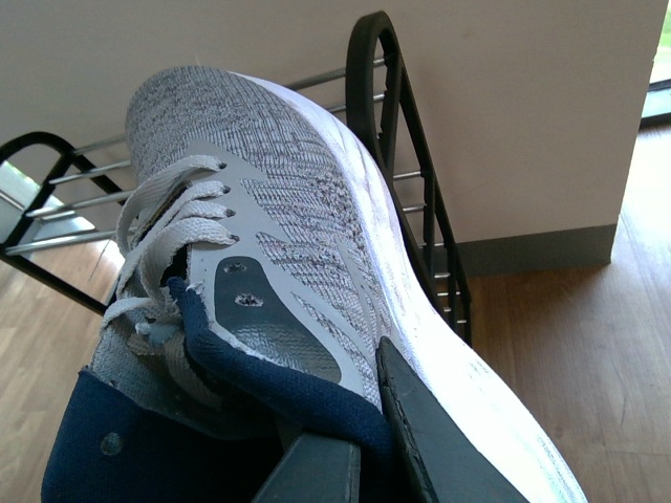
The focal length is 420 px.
Can you tell how much farther the camera is from the surface at 600,334 than from the surface at 229,169, in centimeters? Leave out the unit. 51.4
Work out which of the surface at 311,218 and the surface at 547,18 is closer to the camera. surface at 311,218
Looking at this photo, what's the depth of the surface at 161,395, in centimeters? Leave out the unit. 10.8
Estimate the distance that separates the surface at 547,18 and the surface at 340,325. Give it in centimeters. Leave out the unit. 42.4
So is the surface at 199,289 further from the camera than 4.8 centimeters, would you say? Write 1 for yes and 0 for no. 1
